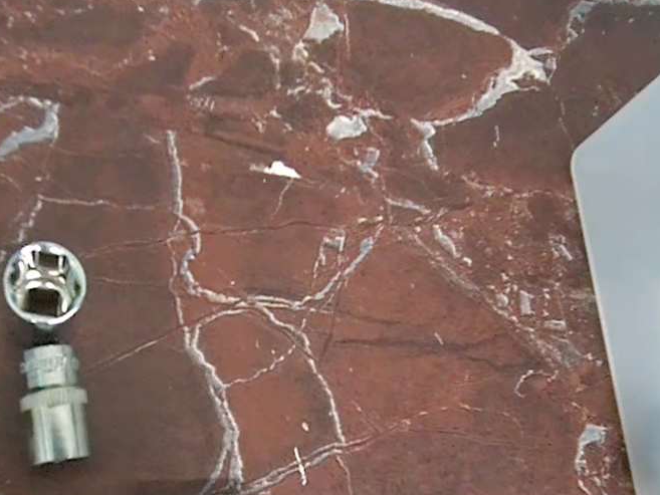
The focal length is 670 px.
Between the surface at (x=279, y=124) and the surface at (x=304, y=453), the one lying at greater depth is the surface at (x=279, y=124).
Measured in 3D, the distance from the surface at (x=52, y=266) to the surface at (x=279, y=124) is 8.7 centimeters.
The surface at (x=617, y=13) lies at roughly 28.3 centimeters from the camera.
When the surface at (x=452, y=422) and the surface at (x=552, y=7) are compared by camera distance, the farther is the surface at (x=552, y=7).
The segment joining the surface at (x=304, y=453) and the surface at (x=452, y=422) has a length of 4.7 centimeters.
